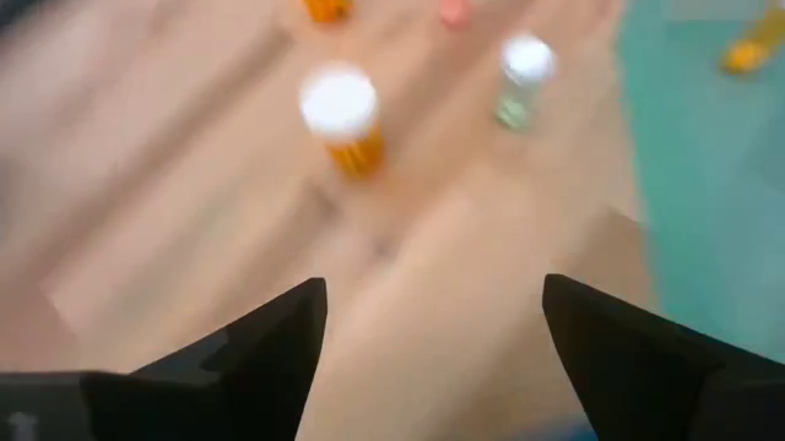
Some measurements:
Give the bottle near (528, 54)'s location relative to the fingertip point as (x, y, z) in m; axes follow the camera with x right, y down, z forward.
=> (0.067, -0.118, 0.121)
